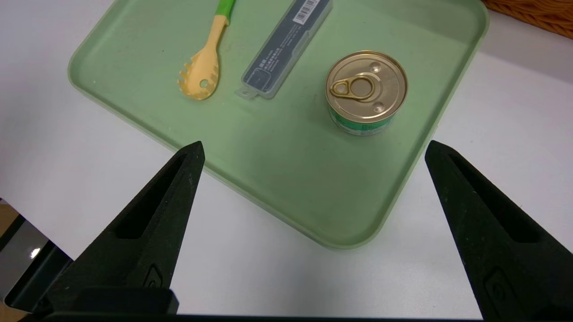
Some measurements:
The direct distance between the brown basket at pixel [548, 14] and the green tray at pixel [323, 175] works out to 9.3 inches.
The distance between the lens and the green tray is 10.2 inches.
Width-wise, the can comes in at 2.5 inches.
